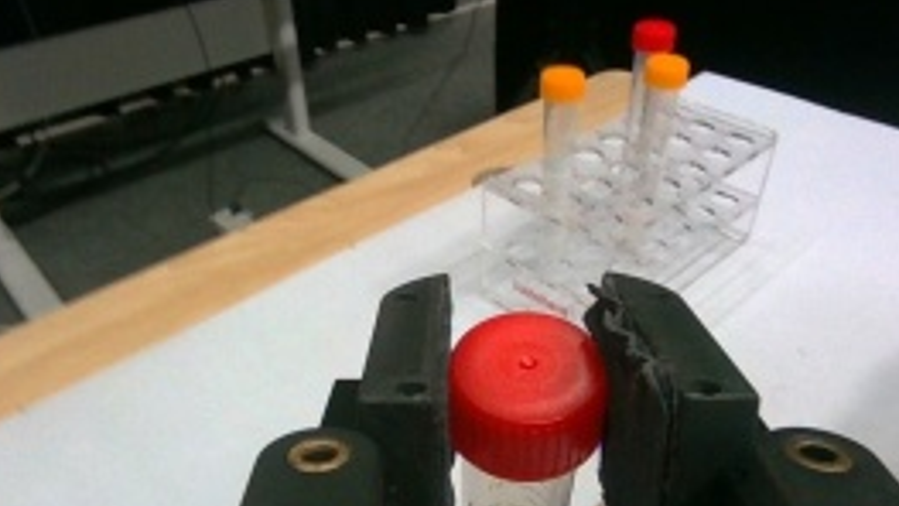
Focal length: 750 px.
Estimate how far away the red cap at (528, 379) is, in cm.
9.4
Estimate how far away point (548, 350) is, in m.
0.092
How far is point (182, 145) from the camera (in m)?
1.980
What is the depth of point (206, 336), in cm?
39.8
